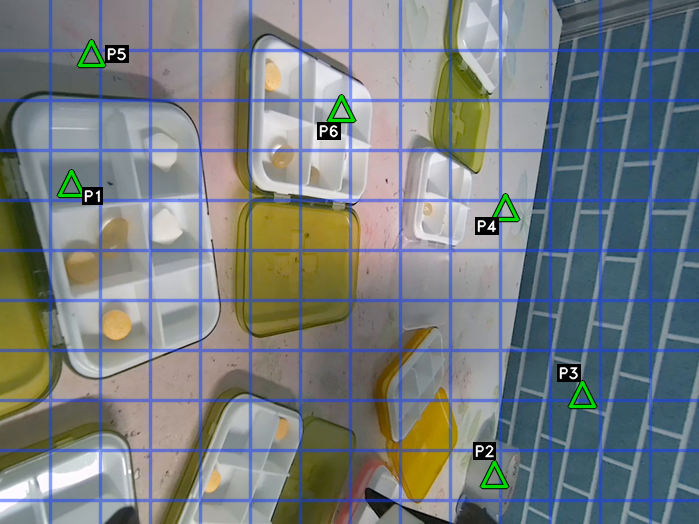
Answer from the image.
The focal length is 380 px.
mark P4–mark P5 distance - 49.2 centimeters
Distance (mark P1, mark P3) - 73.0 centimeters
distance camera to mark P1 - 12.2 centimeters
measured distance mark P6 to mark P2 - 52.3 centimeters
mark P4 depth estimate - 53.2 centimeters
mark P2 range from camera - 54.5 centimeters
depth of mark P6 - 22.4 centimeters
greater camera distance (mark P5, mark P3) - mark P3
